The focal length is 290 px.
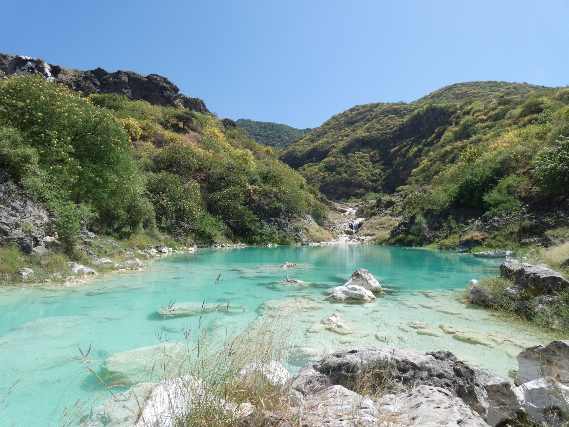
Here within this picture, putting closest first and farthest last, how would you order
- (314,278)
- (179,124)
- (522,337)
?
(522,337)
(314,278)
(179,124)

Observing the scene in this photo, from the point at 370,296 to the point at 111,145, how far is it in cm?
1267

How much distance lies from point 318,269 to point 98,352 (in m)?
10.2

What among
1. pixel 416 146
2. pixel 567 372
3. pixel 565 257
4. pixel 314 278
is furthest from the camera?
pixel 416 146

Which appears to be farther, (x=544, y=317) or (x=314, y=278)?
(x=314, y=278)

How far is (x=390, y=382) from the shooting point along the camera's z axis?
7.66ft

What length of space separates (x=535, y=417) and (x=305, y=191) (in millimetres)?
40850

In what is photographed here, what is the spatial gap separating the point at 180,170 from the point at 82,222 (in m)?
17.3

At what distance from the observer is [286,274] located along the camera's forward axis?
1180 centimetres

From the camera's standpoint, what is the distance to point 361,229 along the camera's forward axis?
42.2 meters

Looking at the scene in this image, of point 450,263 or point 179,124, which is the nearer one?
point 450,263

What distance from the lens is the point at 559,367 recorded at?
268cm

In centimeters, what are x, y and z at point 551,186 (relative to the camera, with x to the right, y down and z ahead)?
(1554, -158, 1665)

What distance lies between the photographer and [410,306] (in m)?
6.90

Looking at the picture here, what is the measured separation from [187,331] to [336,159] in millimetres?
73616

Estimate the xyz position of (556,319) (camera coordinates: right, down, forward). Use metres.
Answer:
(4.51, 1.76, 4.74)

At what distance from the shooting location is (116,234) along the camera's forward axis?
14.8 meters

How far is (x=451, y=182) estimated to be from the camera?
30240 mm

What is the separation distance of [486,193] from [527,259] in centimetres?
1097

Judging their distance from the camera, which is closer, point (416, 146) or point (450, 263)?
point (450, 263)

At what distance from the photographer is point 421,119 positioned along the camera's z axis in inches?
2663

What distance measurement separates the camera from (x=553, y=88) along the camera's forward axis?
4377 cm

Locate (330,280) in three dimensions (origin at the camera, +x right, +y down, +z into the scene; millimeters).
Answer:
(1671, 2462, 10484)
